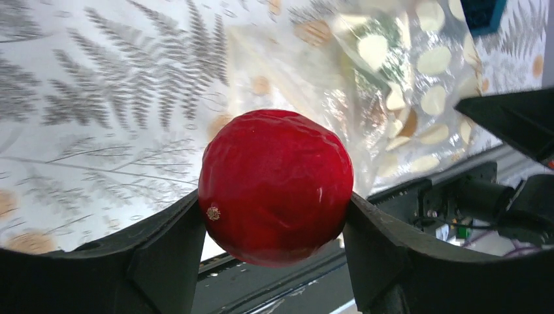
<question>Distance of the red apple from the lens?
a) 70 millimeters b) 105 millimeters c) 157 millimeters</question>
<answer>b</answer>
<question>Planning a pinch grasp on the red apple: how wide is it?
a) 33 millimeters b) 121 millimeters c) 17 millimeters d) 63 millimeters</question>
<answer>d</answer>
